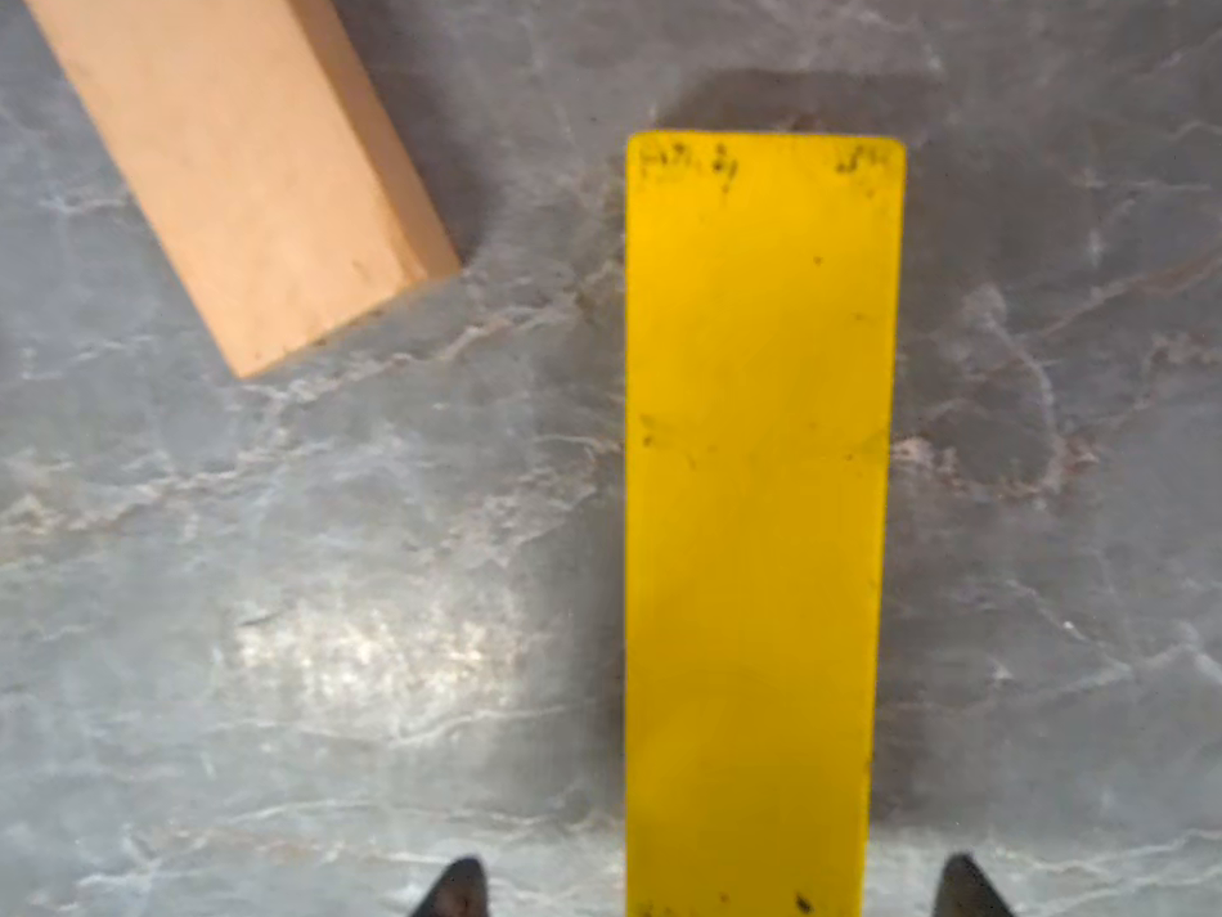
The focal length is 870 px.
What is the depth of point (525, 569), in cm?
11.4
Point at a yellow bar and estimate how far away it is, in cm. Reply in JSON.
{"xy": [760, 221], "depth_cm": 9.0}
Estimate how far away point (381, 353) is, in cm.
10.8
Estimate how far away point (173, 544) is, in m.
0.11
